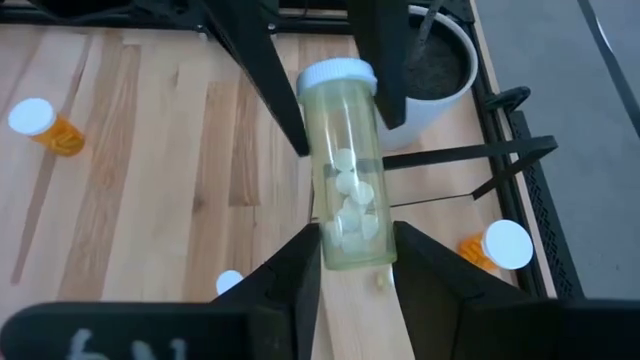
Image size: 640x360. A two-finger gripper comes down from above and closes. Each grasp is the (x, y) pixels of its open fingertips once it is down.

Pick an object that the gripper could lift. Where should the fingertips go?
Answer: [[26, 149], [73, 111]]

